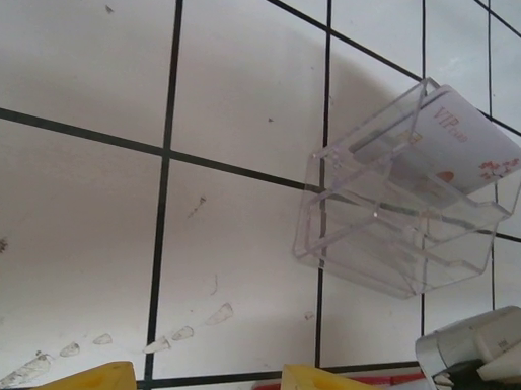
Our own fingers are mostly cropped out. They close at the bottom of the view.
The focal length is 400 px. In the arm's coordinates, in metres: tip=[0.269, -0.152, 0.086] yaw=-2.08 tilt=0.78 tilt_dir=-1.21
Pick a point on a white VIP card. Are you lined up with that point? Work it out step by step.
White VIP card: pixel (458, 143)
Spot straight below the gripper: (102, 339)
Offset right in the picture ≈ 0.161 m
Offset up in the picture ≈ 0.092 m
Picture right, in the arm's axes = (cos(yaw), sin(yaw)) = (cos(-2.08), sin(-2.08)) = (-0.487, -0.873)
Picture up, in the arm's axes = (-sin(yaw), cos(yaw)) = (0.873, -0.487)
Move = offset right × picture right + offset up × picture up = 0.161 × (-0.487, -0.873) + 0.092 × (0.873, -0.487) = (0.002, -0.185) m
Target = tip + move = (0.269, -0.152) + (0.002, -0.185) = (0.271, -0.337) m
Distance to move = √(0.002² + (-0.185)²) = 0.185 m
Lined up (within 0.02 m)? 0.185 ≥ 0.02, so no
